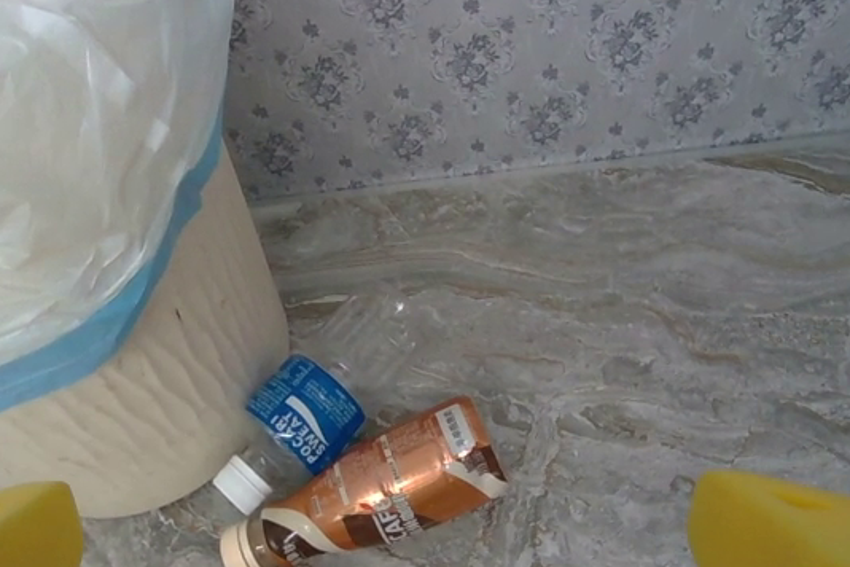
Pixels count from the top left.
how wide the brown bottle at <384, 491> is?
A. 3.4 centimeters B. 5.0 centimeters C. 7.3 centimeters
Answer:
B. 5.0 centimeters
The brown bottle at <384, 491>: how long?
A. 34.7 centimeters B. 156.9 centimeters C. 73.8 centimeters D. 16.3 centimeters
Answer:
D. 16.3 centimeters
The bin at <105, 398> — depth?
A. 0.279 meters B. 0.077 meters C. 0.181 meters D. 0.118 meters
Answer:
A. 0.279 meters
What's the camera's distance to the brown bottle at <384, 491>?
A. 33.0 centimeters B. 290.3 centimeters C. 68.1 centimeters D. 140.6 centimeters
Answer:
A. 33.0 centimeters
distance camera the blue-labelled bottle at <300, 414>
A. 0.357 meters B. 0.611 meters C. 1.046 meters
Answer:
A. 0.357 meters
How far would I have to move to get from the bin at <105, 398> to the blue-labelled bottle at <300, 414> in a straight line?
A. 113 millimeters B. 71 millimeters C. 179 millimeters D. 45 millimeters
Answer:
A. 113 millimeters
